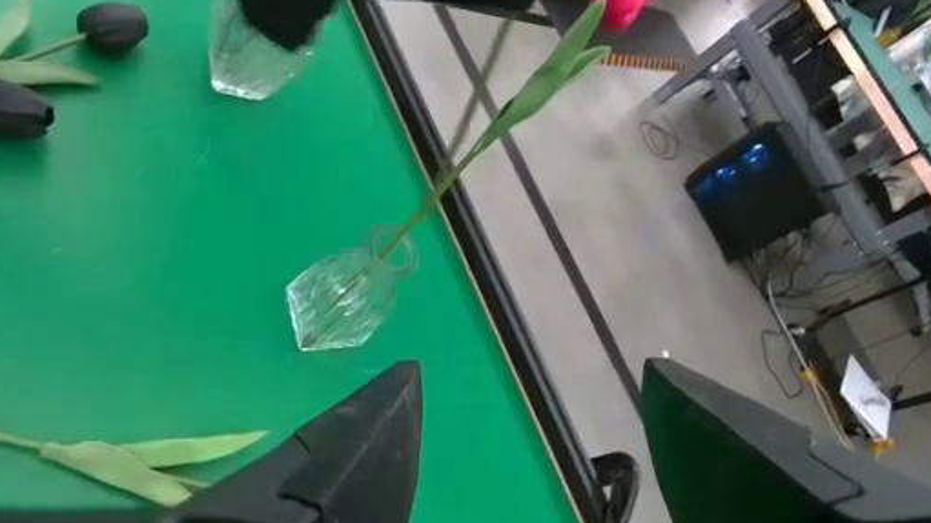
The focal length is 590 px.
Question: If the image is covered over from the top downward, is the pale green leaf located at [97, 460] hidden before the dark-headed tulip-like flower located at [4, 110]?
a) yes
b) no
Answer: b)

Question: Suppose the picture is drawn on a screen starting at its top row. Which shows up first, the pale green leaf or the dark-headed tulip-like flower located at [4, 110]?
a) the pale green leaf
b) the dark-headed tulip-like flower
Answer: b)

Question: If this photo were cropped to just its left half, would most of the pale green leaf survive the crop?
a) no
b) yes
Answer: b)

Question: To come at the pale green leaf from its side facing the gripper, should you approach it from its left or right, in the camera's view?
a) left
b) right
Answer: b)

